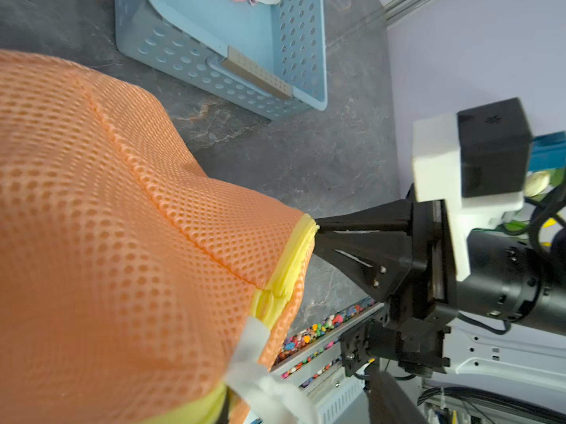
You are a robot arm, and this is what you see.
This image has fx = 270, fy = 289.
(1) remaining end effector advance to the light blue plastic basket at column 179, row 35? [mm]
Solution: 185
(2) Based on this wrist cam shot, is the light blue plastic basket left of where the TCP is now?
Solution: Yes.
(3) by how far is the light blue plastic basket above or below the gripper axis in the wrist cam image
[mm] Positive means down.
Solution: -122
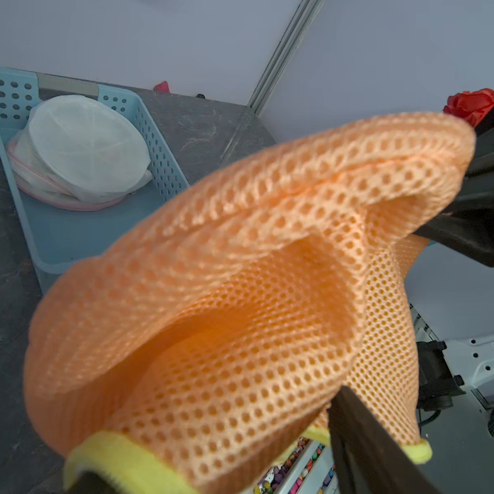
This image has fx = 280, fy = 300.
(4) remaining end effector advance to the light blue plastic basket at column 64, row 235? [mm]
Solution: 272
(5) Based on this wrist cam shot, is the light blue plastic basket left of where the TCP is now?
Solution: Yes.
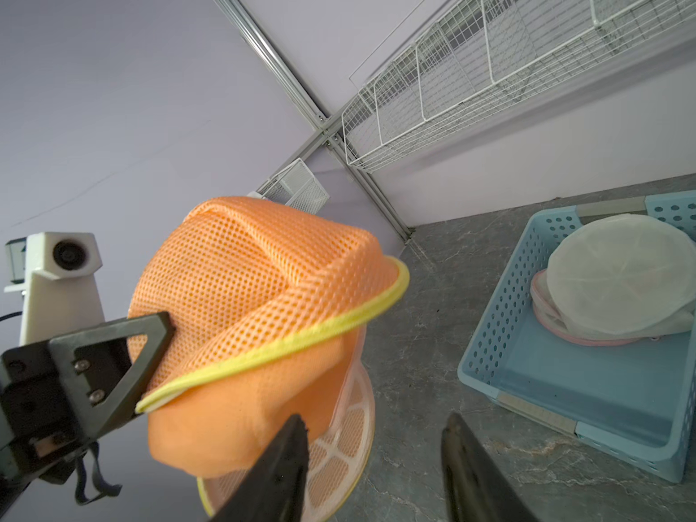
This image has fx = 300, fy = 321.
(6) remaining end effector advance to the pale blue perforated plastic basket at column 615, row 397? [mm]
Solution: 180
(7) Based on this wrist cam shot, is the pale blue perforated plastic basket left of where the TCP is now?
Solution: No.
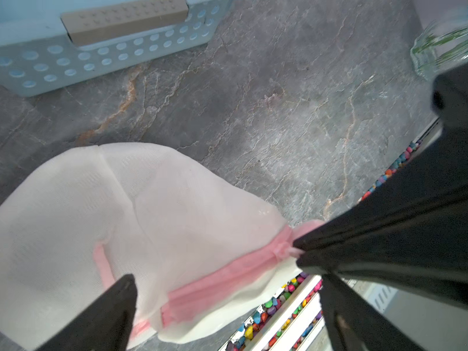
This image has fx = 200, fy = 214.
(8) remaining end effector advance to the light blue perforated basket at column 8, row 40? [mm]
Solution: 59
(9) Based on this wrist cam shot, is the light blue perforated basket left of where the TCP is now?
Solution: Yes.
